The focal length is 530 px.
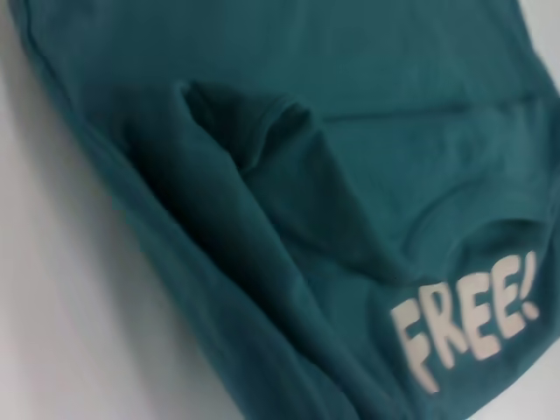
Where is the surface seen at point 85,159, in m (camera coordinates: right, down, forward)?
(-0.072, -0.021, 0.205)

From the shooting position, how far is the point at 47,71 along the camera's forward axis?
0.666ft

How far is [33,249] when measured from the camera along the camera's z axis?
0.183 meters

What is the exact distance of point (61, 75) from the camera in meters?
0.206

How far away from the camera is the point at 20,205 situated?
0.183 m

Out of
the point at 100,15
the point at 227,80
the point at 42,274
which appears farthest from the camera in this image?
the point at 227,80

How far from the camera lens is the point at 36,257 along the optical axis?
0.601ft

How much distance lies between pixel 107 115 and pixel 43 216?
0.168 feet

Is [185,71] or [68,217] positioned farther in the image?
[185,71]

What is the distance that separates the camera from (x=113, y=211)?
0.207 m

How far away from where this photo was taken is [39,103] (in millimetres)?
199

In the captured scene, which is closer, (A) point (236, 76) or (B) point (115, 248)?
(B) point (115, 248)

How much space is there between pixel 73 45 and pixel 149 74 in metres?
0.032

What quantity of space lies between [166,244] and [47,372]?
2.44 inches

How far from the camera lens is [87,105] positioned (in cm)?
21.2

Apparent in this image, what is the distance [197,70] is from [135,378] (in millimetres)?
139

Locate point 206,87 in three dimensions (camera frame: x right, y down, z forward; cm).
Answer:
(-3.1, -5.8, 24.8)

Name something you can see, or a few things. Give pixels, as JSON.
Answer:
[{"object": "shirt", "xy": [289, 201]}]
